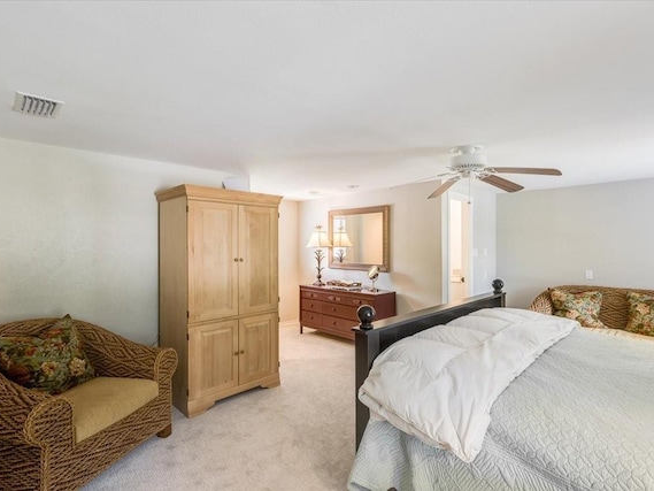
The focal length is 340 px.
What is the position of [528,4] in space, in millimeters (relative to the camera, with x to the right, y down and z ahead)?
(682, -819, 1174)

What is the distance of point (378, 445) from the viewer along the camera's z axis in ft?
5.64

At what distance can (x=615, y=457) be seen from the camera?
1.21 metres

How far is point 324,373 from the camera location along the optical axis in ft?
12.5

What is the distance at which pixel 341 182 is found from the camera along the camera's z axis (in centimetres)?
428

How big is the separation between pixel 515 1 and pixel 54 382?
305 centimetres

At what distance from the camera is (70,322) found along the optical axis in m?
2.52

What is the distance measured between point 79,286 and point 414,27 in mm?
3098

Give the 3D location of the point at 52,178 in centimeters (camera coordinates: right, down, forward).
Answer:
(-221, -54, 273)

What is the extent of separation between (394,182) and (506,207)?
6.84 feet

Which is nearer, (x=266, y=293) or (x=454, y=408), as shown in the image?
(x=454, y=408)

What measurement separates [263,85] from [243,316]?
7.10 ft

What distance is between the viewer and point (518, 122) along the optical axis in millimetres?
2291

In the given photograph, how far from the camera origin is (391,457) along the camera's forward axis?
170 cm

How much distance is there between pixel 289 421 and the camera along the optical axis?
2.76 m

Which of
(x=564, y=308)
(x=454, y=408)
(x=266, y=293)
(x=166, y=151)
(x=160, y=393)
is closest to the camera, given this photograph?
(x=454, y=408)

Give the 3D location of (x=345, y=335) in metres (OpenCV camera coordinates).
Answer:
(0.26, 1.26, 4.84)

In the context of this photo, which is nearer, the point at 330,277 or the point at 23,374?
the point at 23,374

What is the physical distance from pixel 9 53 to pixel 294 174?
2545mm

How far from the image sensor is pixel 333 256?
5.63 m

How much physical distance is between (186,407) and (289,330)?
9.45 ft

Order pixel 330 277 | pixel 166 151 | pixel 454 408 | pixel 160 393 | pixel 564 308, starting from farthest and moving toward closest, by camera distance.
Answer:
pixel 330 277
pixel 564 308
pixel 166 151
pixel 160 393
pixel 454 408

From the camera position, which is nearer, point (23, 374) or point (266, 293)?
point (23, 374)
